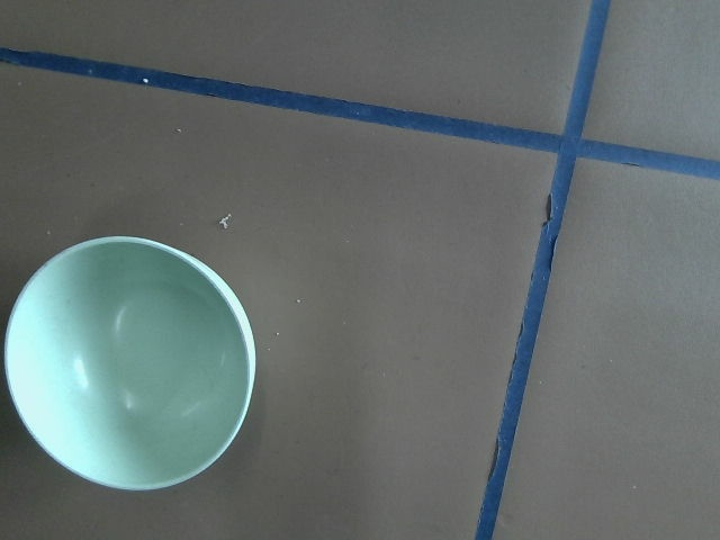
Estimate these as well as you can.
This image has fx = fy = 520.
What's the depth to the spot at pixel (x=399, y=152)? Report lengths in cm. The depth is 29.8 centimetres.
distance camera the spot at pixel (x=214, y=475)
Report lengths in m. That's 0.329 metres.
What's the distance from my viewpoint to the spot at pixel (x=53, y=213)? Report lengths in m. The spot at pixel (x=53, y=213) sits about 0.319 metres away.
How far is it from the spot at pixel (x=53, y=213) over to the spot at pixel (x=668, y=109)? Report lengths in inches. The distance is about 14.3 inches.
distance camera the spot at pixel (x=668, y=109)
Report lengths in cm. 28.4 centimetres.
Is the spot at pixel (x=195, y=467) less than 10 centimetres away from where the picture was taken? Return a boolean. False
